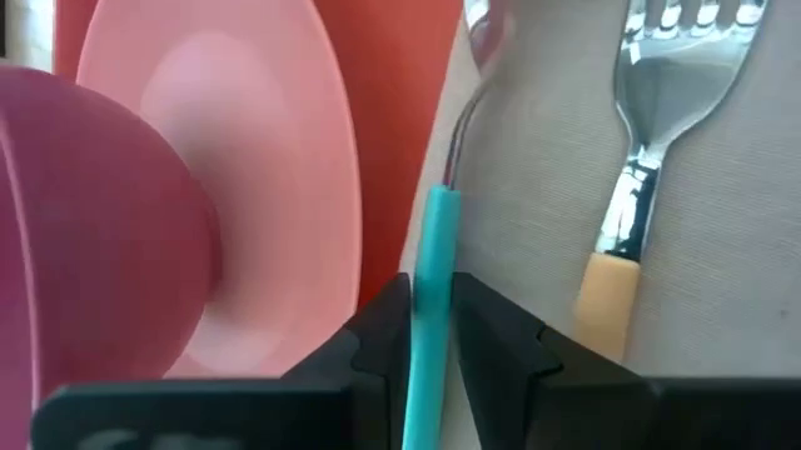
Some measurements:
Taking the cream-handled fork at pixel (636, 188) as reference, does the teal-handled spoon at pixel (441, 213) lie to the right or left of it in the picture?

Left

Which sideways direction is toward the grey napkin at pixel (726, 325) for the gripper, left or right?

Right

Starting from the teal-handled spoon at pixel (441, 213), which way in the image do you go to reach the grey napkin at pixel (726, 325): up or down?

Down

